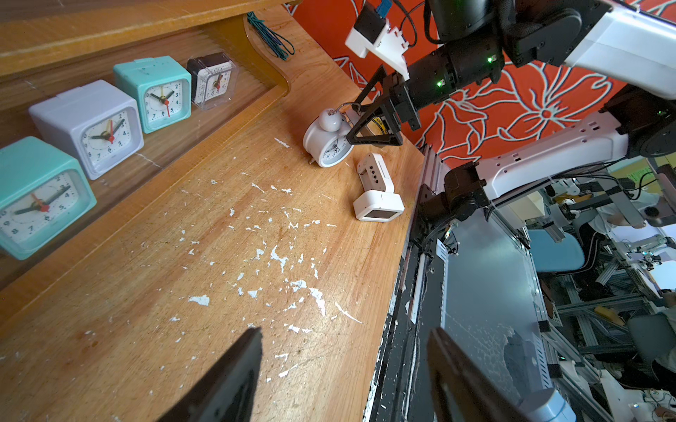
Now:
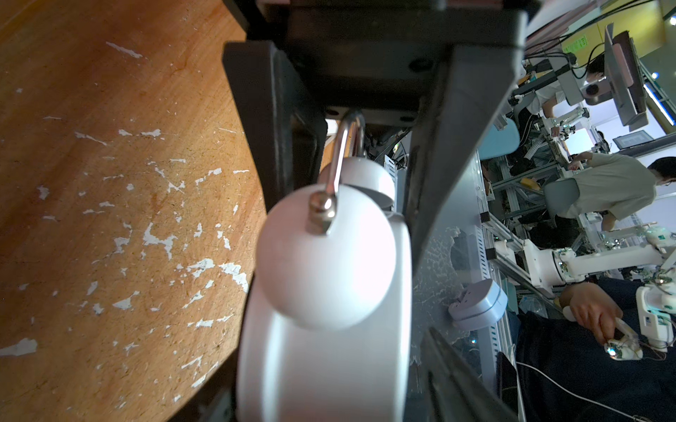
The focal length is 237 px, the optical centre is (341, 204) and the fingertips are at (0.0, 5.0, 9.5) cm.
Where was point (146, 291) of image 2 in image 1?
[266, 290]
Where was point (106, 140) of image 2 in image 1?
[264, 190]
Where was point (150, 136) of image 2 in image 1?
[285, 191]
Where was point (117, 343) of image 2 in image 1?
[244, 319]
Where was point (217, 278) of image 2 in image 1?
[306, 297]
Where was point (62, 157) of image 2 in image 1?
[243, 195]
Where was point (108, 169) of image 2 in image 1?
[262, 206]
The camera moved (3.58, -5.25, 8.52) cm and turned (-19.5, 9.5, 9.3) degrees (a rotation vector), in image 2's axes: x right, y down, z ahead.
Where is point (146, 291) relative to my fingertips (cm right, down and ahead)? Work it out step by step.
Same point in image 1: (266, 290)
Lens distortion: small
Corrected for the turn = (266, 290) rotated by (19.5, -9.5, -9.3) degrees = (236, 222)
Disparity in x = 236 − 146 = 90 px
Pixels from centre = 236 − 341 = -105 px
Depth = (focal length × move right − pixels from centre × move ahead) / disparity = (237 × 3.58 − (-105) × 8.52) / 90 = (848.46 − (-894.6)) / 90 = 1743.06 / 90 = 19.4 cm
Right of the camera ≈ -16.0 cm
Down from the camera ≈ 6.7 cm
From the fingertips = (right, down, depth) − fingertips = (-16.0, 6.7, 19.4) − (0.0, 5.0, 9.5) = (-16.0, 1.7, 9.9) cm
Between the fingers? no
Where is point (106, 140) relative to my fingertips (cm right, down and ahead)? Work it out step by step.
Same point in image 1: (264, 190)
Lens distortion: small
Corrected for the turn = (264, 190) rotated by (19.5, -9.5, -9.3) degrees = (201, 119)
Disparity in x = 201 − 106 = 95 px
Pixels from centre = 201 − 341 = -140 px
Depth = (focal length × move right − pixels from centre × move ahead) / disparity = (237 × 3.58 − (-140) × 8.52) / 95 = (848.46 − (-1192.8)) / 95 = 2041.26 / 95 = 21.5 cm
Right of the camera ≈ -21.4 cm
Down from the camera ≈ -5.4 cm
From the fingertips = (right, down, depth) − fingertips = (-21.4, -5.4, 21.5) − (0.0, 5.0, 9.5) = (-21.4, -10.4, 12.0) cm
Between the fingers? no
